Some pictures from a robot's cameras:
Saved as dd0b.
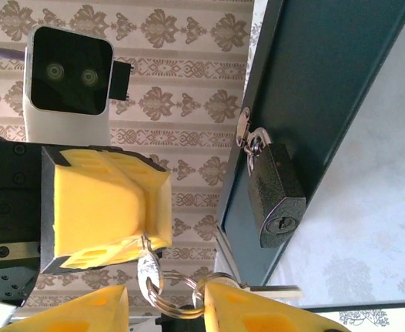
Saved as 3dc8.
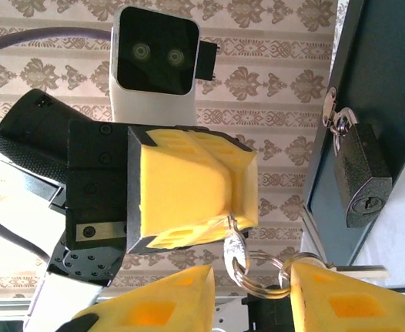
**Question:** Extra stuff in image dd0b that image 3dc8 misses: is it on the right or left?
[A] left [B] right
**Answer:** [B]

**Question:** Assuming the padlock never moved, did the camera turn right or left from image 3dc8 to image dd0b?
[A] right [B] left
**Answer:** [A]

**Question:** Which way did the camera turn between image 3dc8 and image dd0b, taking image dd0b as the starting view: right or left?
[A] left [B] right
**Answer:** [A]

